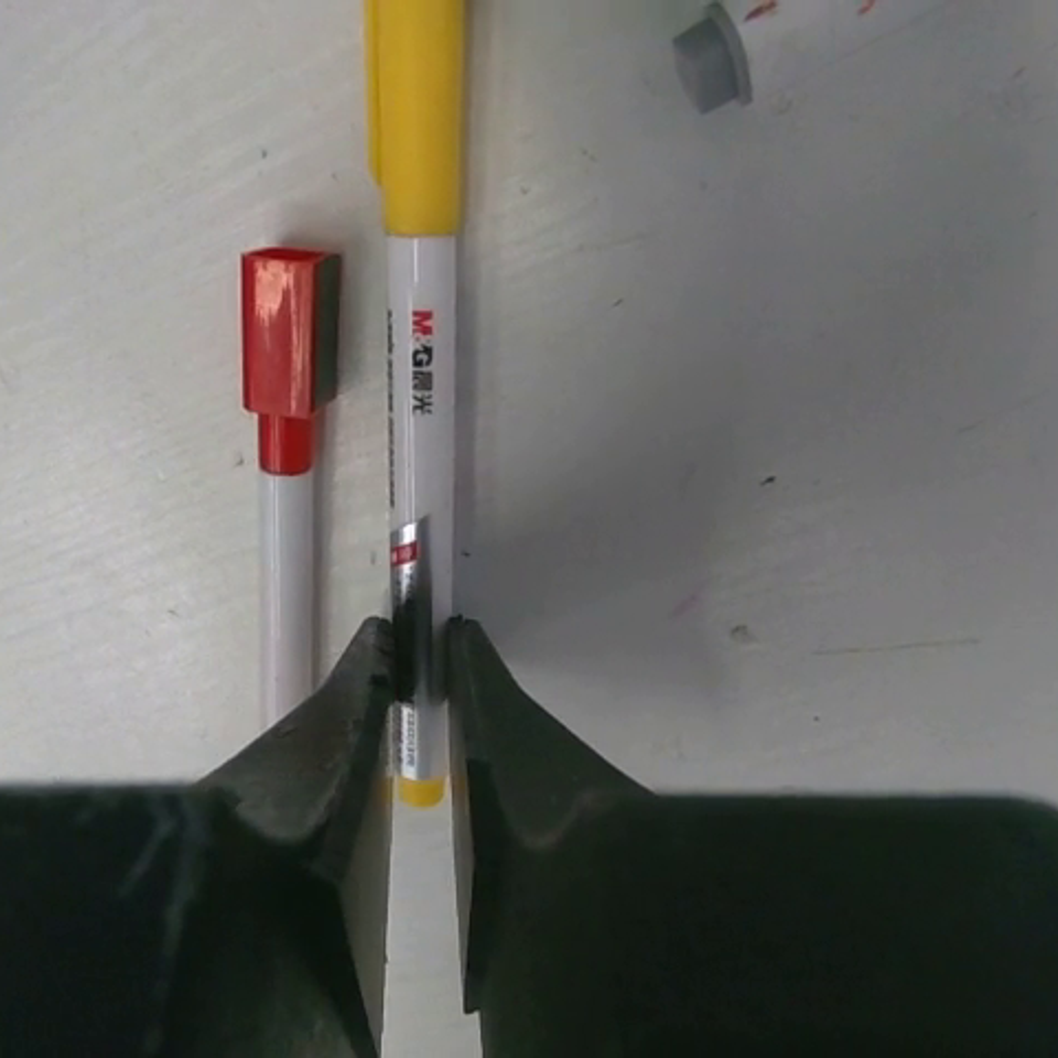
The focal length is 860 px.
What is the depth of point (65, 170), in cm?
13.5
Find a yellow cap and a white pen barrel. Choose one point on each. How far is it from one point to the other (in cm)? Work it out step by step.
Yellow cap: at (413, 34), depth: about 10.9 cm
White pen barrel: at (422, 263), depth: about 12.0 cm
Gap across the image: about 2.6 cm
Depth gap = 12.0 - 10.9 = 1.1 cm
Straight-line distance = sqrt(gap across the image^2 + depth gap^2) = sqrt(2.6^2 + 1.1^2) = 2.8 cm
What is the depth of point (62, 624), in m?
0.170
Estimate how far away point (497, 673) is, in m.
0.115
